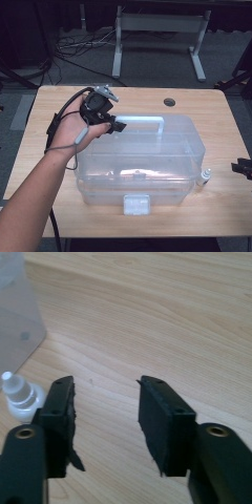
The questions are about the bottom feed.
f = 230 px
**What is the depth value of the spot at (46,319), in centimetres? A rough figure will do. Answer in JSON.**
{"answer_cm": 28}

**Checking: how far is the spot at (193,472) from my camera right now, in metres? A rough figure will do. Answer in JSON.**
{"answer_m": 0.08}

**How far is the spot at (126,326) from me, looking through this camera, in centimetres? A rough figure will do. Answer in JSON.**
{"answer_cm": 27}

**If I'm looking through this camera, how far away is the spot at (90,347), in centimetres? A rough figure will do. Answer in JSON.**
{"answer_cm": 25}

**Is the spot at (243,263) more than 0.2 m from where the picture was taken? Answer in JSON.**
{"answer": true}

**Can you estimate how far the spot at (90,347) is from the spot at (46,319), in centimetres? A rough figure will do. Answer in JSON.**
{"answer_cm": 8}

